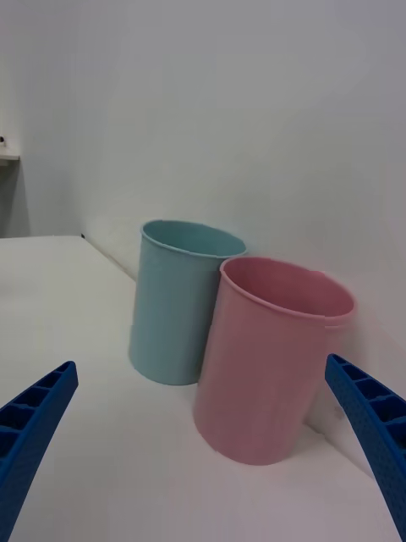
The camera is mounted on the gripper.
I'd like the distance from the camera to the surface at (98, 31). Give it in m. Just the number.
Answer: 0.849
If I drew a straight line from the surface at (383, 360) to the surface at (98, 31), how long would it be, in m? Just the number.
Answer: 0.985
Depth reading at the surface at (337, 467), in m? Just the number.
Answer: 0.435
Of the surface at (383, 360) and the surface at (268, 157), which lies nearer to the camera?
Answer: surface at (383, 360)
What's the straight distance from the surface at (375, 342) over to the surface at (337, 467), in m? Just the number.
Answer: 0.174
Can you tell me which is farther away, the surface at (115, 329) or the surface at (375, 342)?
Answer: surface at (115, 329)
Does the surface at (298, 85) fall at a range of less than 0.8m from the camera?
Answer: Yes
